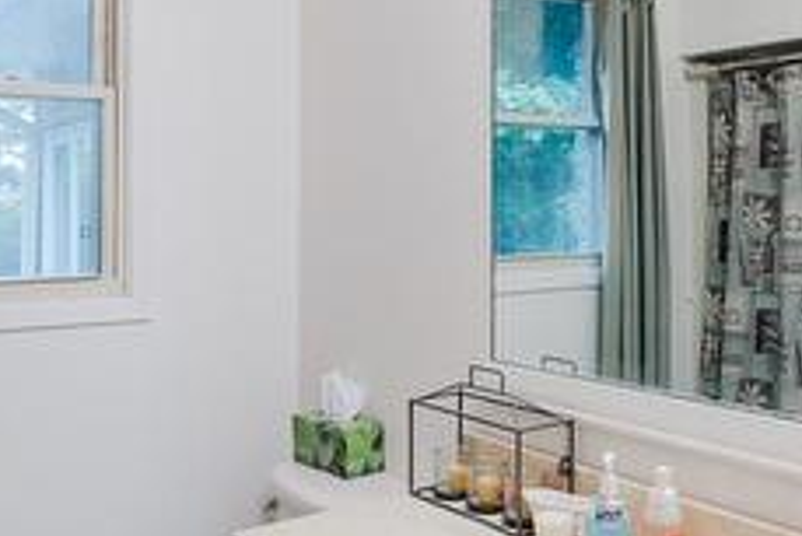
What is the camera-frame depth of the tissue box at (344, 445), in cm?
224.2
